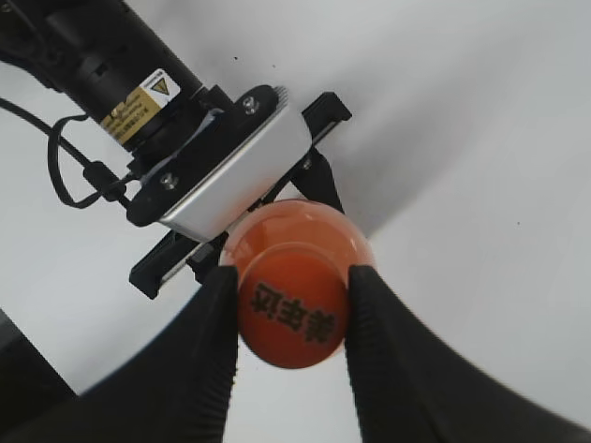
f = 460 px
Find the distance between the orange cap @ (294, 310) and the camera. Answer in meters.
0.111 m
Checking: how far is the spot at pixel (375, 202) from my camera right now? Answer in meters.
0.351 m
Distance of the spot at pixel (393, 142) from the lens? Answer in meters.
0.349 m
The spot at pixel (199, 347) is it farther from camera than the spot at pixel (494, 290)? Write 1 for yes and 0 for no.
0
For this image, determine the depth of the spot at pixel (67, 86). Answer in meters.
0.215 m
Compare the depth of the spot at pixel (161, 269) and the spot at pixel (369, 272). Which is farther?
The spot at pixel (161, 269)
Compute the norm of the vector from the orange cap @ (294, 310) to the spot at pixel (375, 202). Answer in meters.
0.250 m
